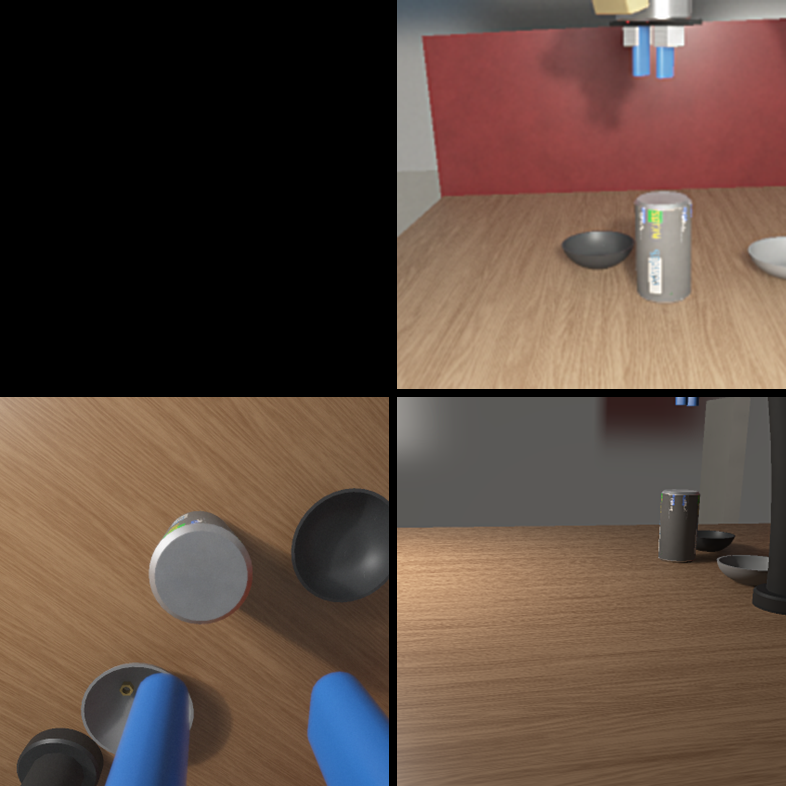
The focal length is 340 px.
[request] please estimate depth for the bowl near [347, 545]
[reply] about 32.7cm
[request] How far would I have to move to get from the bowl near [347, 545] to the point at [8, 428] in a straight line?
[reply] about 32.1cm
[request] The can near [201, 570] — depth?
[reply] about 21.3cm
[request] Which of the two, the nut near [124, 691] or the point at [186, 399], is further from the camera?
[reply] the nut near [124, 691]
[request] Range to the point at [137, 681]?
[reply] about 37.0cm
[request] closest to cam between the point at [8, 428] and the point at [161, 572]?
[reply] the point at [161, 572]
[request] Depth reading at the point at [385, 463]?
[reply] about 30.9cm
[request] how far away is the point at [92, 564] from the camera in this shot
[reply] about 33.7cm
